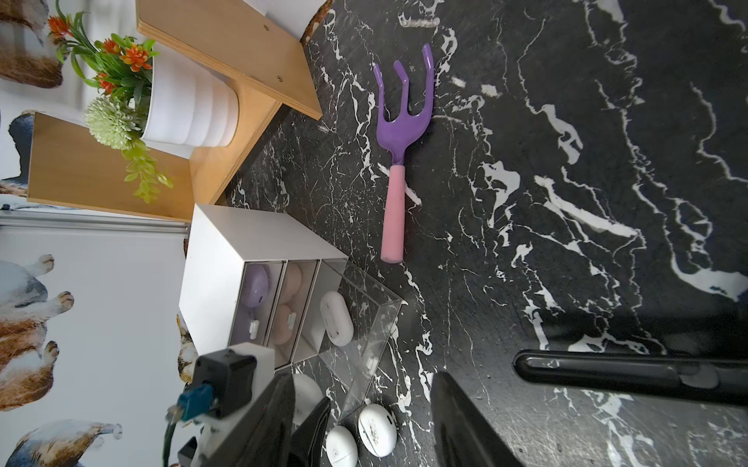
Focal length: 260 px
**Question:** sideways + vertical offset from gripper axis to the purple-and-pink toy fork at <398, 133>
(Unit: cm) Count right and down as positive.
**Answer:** [3.9, -5.2]

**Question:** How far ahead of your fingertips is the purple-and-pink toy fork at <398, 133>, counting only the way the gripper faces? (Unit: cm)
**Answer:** 25.8

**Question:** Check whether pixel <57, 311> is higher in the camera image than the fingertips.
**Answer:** yes

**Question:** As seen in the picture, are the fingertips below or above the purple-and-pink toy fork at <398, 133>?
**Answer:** below

